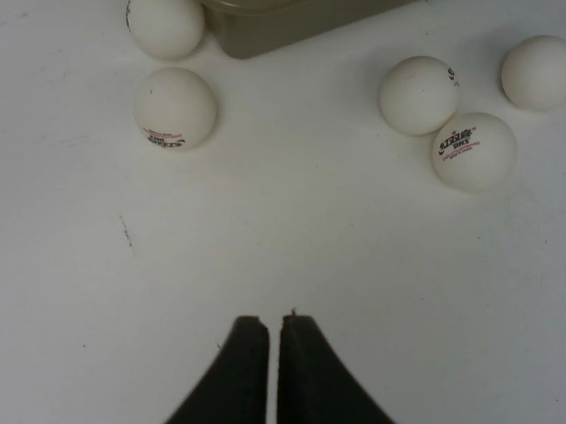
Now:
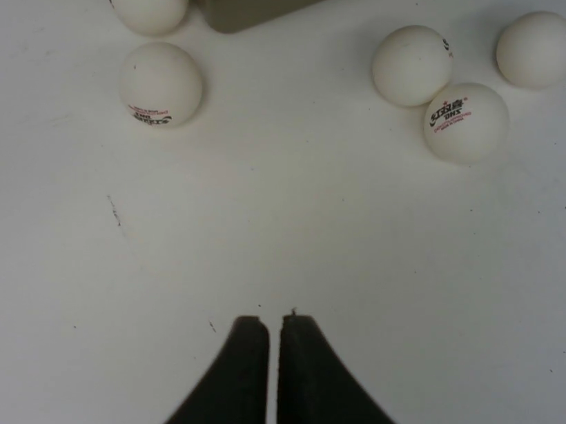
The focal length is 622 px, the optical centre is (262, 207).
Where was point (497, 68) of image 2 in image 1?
[502, 91]
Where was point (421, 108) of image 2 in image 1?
[429, 137]
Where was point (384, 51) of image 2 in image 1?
[394, 80]
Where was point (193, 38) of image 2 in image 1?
[208, 64]
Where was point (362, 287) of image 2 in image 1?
[368, 312]
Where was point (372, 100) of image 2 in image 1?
[381, 127]
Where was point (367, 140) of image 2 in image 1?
[376, 166]
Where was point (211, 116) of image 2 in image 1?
[223, 139]
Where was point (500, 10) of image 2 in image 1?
[508, 41]
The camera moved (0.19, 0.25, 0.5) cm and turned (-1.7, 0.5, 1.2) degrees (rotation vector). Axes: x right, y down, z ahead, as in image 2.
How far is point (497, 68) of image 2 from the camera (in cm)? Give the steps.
In image 1: (502, 91)
Lens distortion: small
Corrected for the turn = (502, 91) rotated by (1.7, -0.5, -1.2) degrees = (495, 67)
Shift in x = 495 - 497 = -2 px, too small to triangulate
Estimated depth ≈ 35.6 cm
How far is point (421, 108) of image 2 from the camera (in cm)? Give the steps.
In image 1: (429, 137)
Lens distortion: small
Corrected for the turn = (429, 137) rotated by (1.7, -0.5, -1.2) degrees = (422, 115)
Shift in y = 115 - 108 = 7 px, too small to triangulate
Estimated depth ≈ 34.1 cm
